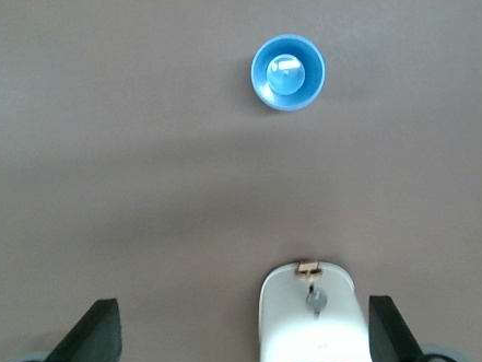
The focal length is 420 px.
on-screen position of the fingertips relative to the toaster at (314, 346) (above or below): Above
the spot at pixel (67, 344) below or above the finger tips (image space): Below
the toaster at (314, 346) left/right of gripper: Right
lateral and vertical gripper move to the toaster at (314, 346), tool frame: 6 centimetres to the right / 18 centimetres down
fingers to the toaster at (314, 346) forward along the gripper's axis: 27 centimetres
